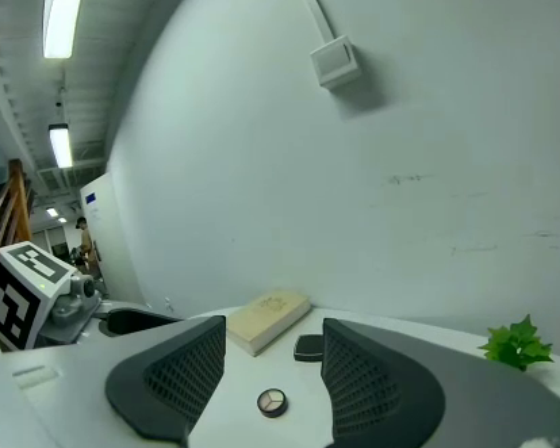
### How far does the square compact at [309, 348] lie from the point of view of this shot? Answer in a sentence.
Relative to the camera, the square compact at [309, 348] sits at a depth of 15.2 in.

### Tell me how far into the scene the round compact at [272, 402] sits, measured from the camera. Answer in a sentence.
The z-distance from the camera to the round compact at [272, 402] is 10.8 in.

### Checking: how far is the point at [306, 152] from my camera right now? Answer in a sentence.
The distance from the camera to the point at [306, 152] is 18.9 in.

### Estimate depth: the point at [418, 213]. Answer in a sentence.
The point at [418, 213] lies at roughly 14.1 in from the camera.

### What's farther from the viewpoint: the point at [168, 282] or the point at [108, 314]? Answer in a sentence.
Of the point at [168, 282] and the point at [108, 314], the one with the larger depth is the point at [168, 282].

### How far off is the point at [153, 172] from whoever took this picture? Answer in a sentence.
In this image, the depth of the point at [153, 172] is roughly 44.1 in.

